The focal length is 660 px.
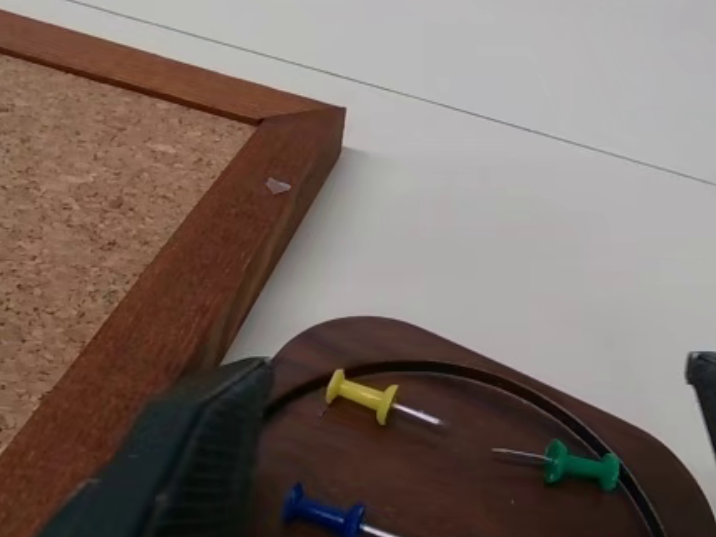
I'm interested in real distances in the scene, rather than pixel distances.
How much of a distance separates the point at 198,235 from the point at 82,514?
10.6cm

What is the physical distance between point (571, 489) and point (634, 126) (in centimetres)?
17.5

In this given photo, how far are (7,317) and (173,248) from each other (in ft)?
0.12

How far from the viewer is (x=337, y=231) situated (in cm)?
18.5

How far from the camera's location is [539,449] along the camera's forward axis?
0.14 m

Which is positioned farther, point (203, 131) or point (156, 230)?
point (203, 131)

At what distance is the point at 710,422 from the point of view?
96mm

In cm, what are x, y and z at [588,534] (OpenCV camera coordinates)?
(4.6, 5.3, 12.5)

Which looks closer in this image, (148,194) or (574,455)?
(574,455)

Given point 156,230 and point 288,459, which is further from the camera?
point 156,230

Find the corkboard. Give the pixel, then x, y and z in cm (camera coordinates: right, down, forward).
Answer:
(40, 201), at (-7.4, -1.5, 16.4)

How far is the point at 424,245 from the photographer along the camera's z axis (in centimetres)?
18.7

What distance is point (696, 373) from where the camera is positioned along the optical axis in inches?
3.92

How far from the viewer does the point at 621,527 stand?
0.413 feet

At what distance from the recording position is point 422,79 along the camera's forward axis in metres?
0.26

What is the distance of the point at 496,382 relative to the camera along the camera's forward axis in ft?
0.49

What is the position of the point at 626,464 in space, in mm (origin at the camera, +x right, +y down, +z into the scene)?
(58, 42, 136)

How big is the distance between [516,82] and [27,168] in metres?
0.18
